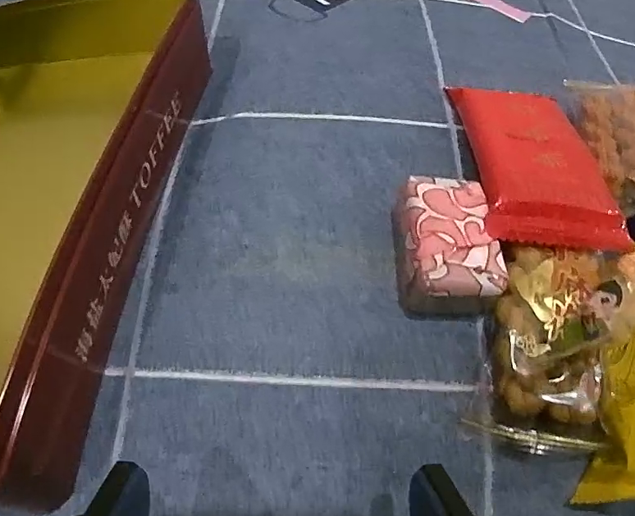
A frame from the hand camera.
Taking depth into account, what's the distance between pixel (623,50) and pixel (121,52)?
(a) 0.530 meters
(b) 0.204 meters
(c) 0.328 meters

c

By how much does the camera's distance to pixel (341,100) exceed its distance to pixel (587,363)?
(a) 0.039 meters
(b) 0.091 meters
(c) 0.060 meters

b

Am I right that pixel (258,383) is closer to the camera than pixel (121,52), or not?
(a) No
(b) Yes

b

